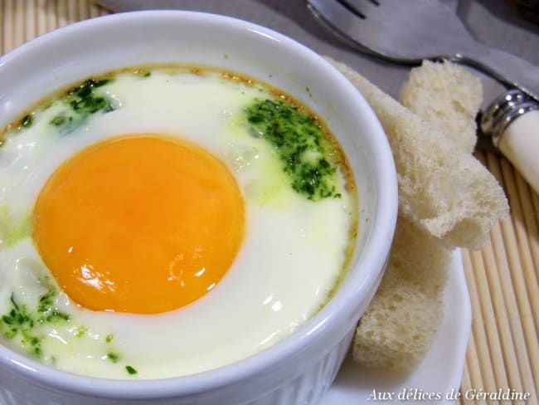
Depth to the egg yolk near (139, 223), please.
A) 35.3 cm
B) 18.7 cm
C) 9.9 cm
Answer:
B
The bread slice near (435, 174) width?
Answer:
1.7 cm
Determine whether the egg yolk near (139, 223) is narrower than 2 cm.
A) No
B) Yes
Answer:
A
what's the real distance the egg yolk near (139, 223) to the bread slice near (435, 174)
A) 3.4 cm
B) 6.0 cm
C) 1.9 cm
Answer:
B
